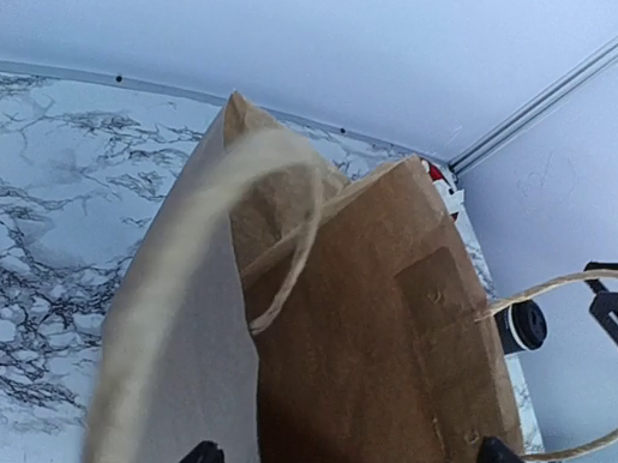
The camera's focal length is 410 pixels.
1. depth check: point (558, 364) beyond point (45, 278)?
Yep
2. depth check: point (48, 31) beyond point (460, 91)?
Nope
3. depth check: point (497, 127) beyond point (13, 145)?
Yep
4. So how far away from us is point (172, 61) in this picture?
Somewhere near 53.8cm.
5. What distance separates point (45, 278) from point (558, 364)?
Around 87.2cm, point to point.
